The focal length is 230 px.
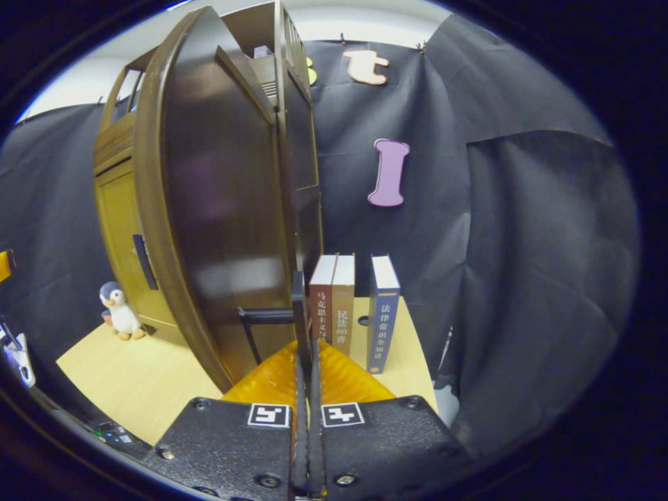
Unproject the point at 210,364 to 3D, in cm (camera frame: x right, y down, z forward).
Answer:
(-6.5, 7.0, 9.1)

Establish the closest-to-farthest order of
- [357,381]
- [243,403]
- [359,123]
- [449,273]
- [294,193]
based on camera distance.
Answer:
[243,403] < [357,381] < [294,193] < [359,123] < [449,273]

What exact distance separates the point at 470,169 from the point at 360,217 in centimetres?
55.2

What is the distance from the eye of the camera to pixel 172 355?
1.512 feet

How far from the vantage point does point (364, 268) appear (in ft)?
3.253

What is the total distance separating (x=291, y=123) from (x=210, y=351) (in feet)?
1.231

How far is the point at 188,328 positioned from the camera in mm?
84

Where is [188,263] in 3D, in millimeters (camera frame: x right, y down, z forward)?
(-64, 6, 83)

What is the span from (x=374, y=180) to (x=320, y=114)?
37.9 cm

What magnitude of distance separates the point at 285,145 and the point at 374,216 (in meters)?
0.659

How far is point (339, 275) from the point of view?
434 mm

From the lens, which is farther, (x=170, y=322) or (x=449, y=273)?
(x=449, y=273)

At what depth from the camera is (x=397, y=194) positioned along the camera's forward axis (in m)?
0.872

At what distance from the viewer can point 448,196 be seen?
858 millimetres

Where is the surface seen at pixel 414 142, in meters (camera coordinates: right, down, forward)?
(0.353, -0.512, 0.791)

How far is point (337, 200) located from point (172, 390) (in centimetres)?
92.6

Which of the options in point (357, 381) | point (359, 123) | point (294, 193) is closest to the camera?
point (357, 381)

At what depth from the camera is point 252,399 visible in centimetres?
6.6

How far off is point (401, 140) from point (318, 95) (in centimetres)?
40.1

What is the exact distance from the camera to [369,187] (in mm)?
859

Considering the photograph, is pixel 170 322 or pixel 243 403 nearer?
pixel 243 403

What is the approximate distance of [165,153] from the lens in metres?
0.060

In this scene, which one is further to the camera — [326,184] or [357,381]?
[326,184]
